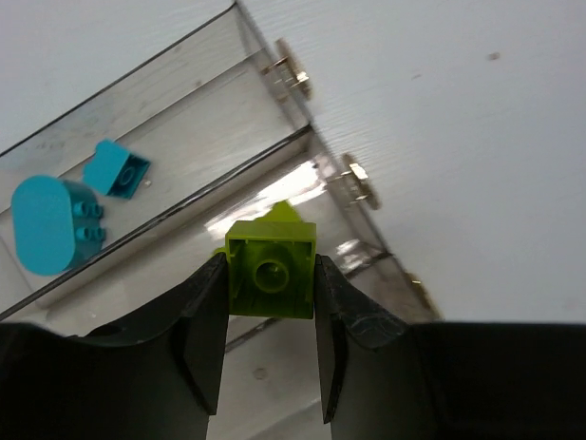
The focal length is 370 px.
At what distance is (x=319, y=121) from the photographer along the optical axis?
262 mm

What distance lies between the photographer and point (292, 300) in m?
0.137

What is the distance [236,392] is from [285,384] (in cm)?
3.5

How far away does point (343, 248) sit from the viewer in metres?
0.261

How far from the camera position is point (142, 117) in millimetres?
256

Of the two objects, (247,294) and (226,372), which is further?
(226,372)

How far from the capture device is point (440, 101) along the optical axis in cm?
26.1

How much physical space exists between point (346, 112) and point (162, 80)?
12.3 centimetres

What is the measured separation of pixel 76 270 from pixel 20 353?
0.188m

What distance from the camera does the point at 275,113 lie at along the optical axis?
26.1 centimetres

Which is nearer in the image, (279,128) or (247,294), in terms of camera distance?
(247,294)

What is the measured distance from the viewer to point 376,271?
0.848 ft

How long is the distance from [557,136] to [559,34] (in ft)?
0.232

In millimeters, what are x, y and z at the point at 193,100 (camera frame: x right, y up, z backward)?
(-71, 85, -263)

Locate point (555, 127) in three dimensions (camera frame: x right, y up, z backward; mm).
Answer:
(183, 64, -261)

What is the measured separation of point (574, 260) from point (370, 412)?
0.273 metres

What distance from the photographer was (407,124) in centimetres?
26.1

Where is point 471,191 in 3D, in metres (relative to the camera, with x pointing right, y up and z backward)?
(0.124, 0.020, -0.261)

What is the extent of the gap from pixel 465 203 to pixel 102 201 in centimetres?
25.6

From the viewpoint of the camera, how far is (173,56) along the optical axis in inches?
8.35

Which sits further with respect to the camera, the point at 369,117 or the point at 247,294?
the point at 369,117
